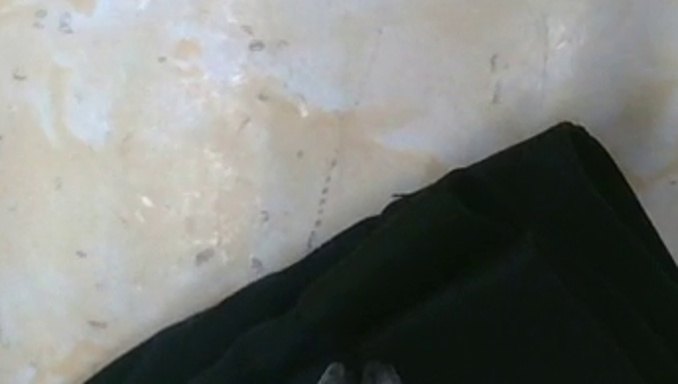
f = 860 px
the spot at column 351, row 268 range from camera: 17.5 cm
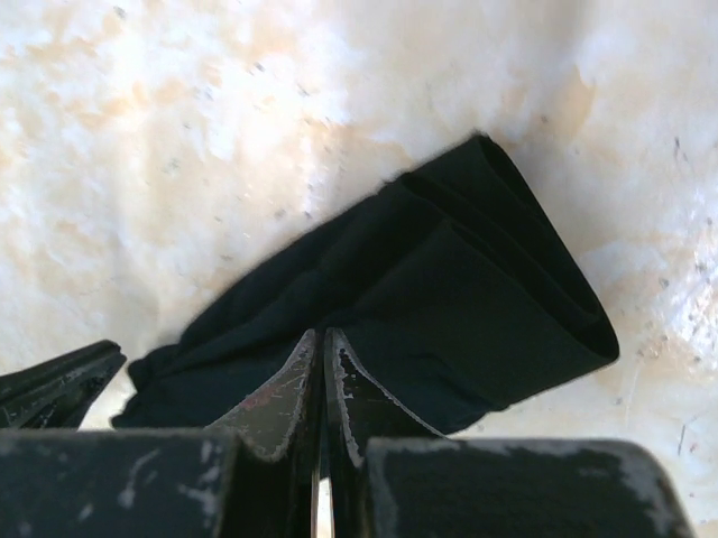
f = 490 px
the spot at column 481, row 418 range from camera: 18.1 cm
